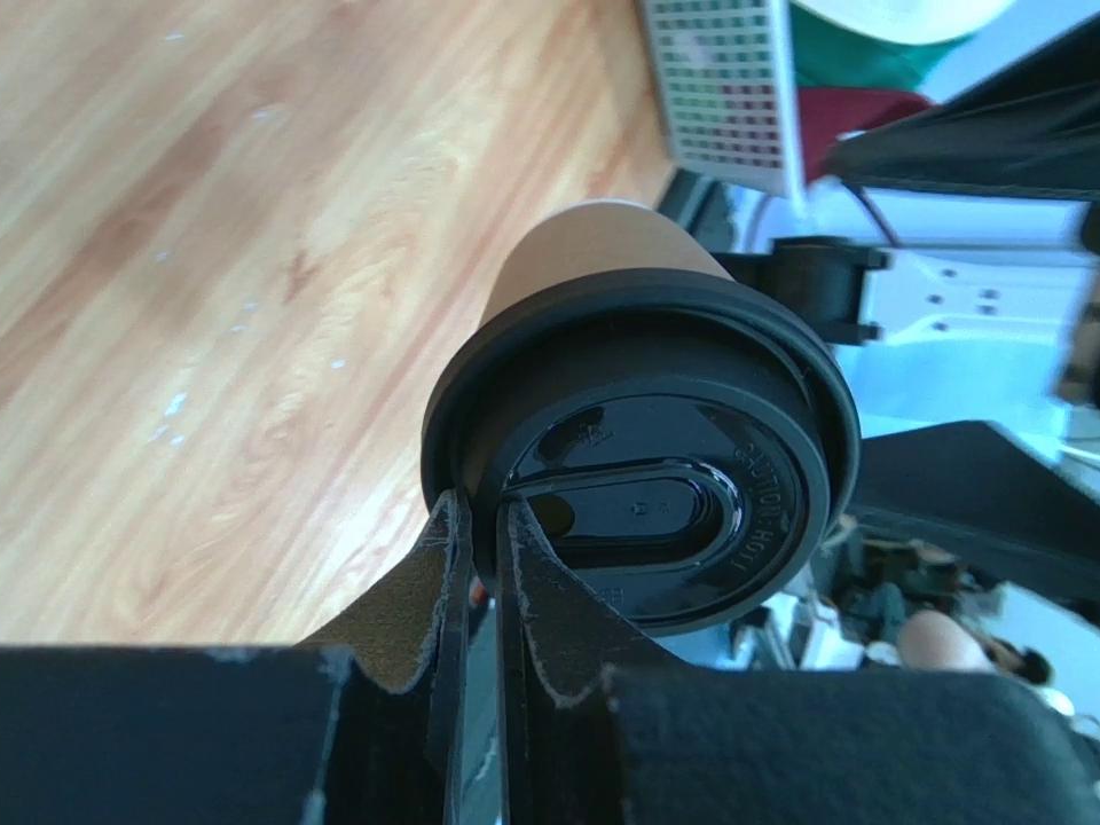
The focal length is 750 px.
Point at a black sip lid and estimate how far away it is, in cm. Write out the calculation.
Location: (639, 450)
Endpoints: (479, 327), (799, 567)
Span in pixels = sqrt((799 - 479)^2 + (567 - 327)^2) = 400 px
True span ≈ 8.1 cm
Distance from the camera = focal length * true span / span in pixels = 750 * 8.1 / 400 = 15.2 cm
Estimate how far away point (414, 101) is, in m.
0.350
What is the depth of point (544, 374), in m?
0.135
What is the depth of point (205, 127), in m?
0.270
